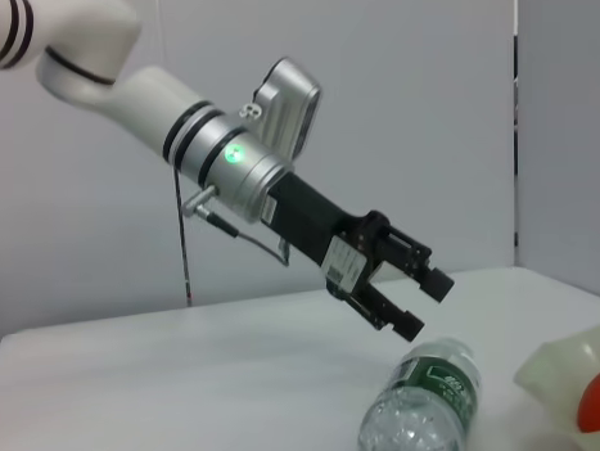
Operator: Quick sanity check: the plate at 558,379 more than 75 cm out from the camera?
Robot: No
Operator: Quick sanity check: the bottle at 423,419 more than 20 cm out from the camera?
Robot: Yes
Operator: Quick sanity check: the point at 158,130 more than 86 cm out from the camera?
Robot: No
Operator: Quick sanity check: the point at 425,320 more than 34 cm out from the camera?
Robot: Yes
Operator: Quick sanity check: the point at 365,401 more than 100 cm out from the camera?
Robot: No
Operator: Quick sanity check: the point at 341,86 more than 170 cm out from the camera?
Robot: No
